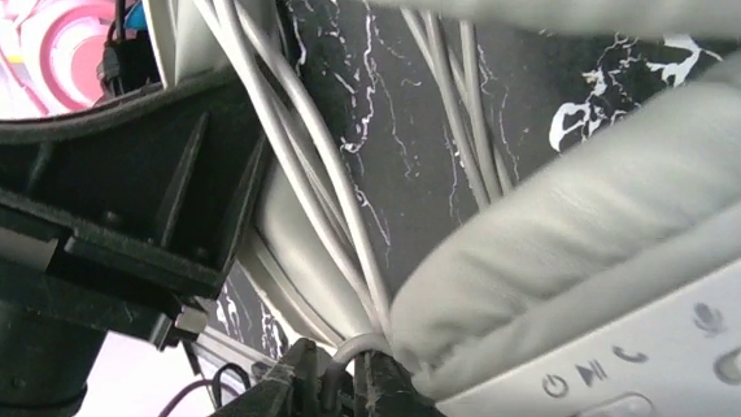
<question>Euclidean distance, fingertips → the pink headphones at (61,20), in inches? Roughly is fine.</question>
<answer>15in</answer>
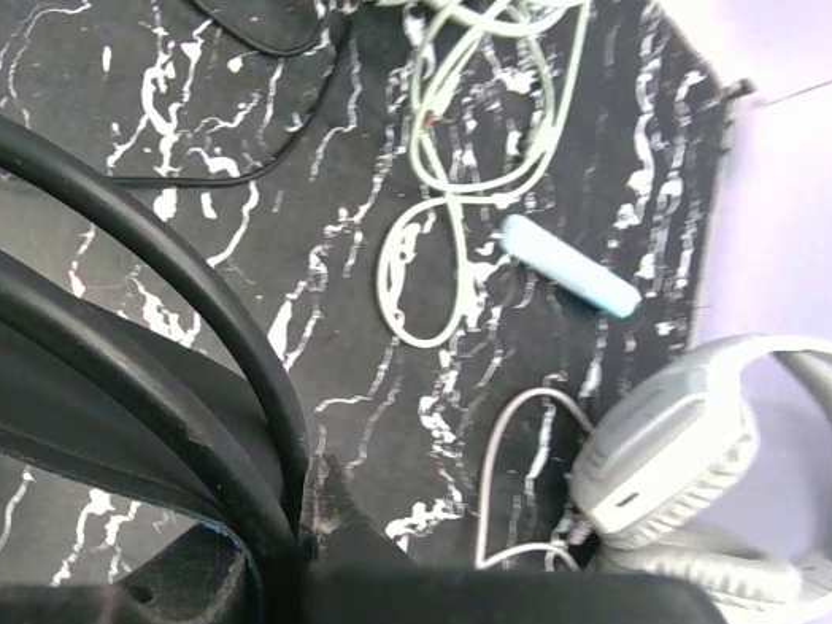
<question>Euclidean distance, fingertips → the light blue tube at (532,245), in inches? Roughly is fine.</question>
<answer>12in</answer>
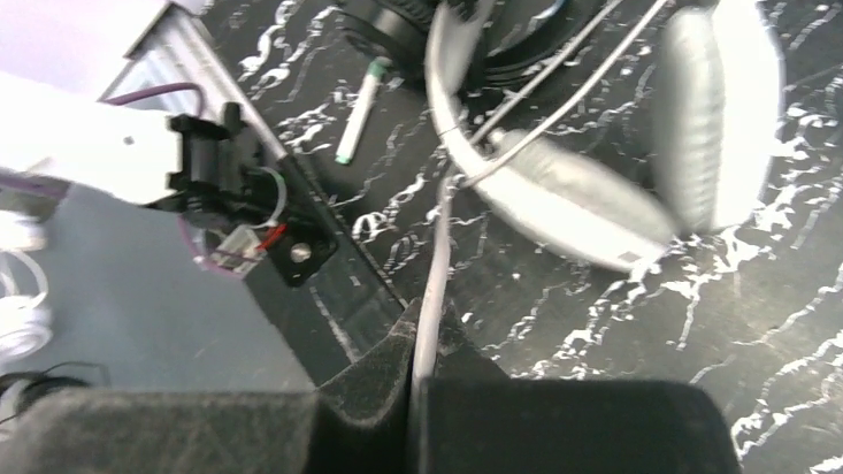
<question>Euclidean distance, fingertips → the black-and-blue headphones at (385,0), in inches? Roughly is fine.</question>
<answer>13in</answer>
